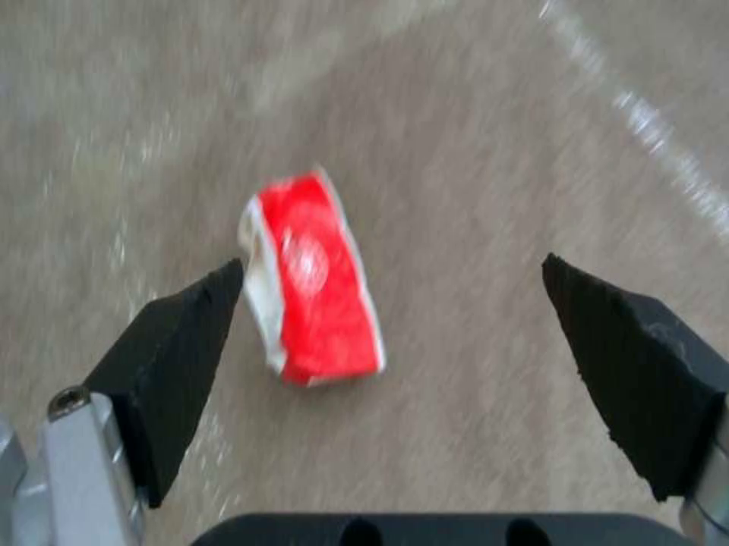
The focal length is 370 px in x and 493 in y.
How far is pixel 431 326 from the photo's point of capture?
35.4 centimetres

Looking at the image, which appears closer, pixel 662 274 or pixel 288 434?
pixel 288 434

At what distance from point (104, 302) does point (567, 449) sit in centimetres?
41.9

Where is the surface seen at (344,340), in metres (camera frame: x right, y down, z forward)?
(-0.017, 0.040, 0.298)

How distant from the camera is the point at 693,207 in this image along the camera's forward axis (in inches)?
18.16

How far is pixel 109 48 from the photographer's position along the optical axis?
1.260ft

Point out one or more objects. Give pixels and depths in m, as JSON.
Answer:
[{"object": "carton", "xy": [312, 280], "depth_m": 0.298}]

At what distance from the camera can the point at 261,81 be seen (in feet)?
1.326

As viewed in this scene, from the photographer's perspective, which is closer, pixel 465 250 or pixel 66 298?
pixel 66 298

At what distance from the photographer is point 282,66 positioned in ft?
1.362

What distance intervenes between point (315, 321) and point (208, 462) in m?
0.118

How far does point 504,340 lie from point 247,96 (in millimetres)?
325

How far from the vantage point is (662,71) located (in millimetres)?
530

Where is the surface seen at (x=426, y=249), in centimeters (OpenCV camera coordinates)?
(6.1, -1.8, 37.7)

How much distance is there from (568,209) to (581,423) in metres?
0.180

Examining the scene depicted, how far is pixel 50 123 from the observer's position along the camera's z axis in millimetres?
348

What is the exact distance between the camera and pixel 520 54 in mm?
489
